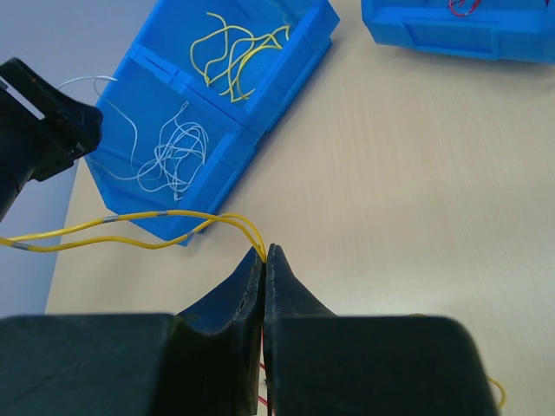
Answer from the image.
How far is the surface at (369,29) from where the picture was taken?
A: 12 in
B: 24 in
A
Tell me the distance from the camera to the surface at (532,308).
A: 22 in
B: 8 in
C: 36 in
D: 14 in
B
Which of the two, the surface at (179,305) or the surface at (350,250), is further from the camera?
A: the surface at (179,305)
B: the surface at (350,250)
A
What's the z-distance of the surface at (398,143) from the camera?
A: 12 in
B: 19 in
A
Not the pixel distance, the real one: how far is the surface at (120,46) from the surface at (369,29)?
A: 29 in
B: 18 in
B
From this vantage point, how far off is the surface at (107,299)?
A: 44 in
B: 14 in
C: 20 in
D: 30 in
C
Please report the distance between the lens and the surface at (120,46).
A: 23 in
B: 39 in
A
